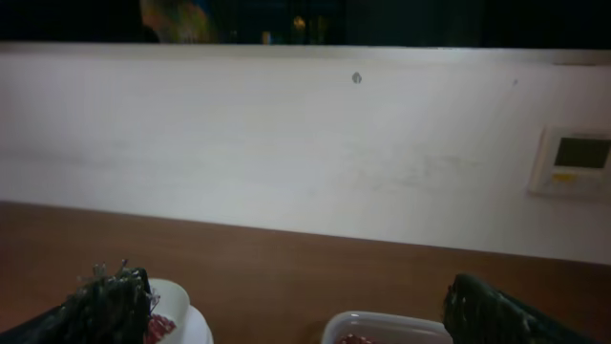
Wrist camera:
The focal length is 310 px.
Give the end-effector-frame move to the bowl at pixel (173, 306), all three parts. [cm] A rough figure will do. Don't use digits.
Sixteen centimetres left, twenty-four centimetres down and twenty centimetres forward.
